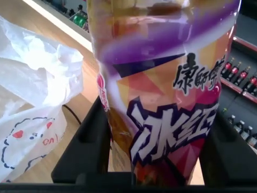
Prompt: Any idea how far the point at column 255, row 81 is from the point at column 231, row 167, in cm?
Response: They're about 194.3 cm apart.

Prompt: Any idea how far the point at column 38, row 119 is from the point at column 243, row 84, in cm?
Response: They're about 189.3 cm apart.

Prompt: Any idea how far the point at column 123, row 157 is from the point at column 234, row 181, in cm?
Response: They're about 5.0 cm apart.

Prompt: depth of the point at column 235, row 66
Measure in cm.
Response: 169.8 cm or so.

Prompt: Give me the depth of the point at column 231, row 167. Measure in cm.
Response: 6.6 cm.

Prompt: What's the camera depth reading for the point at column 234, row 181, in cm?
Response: 6.3 cm, roughly.

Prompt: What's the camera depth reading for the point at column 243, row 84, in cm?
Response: Approximately 164.1 cm.

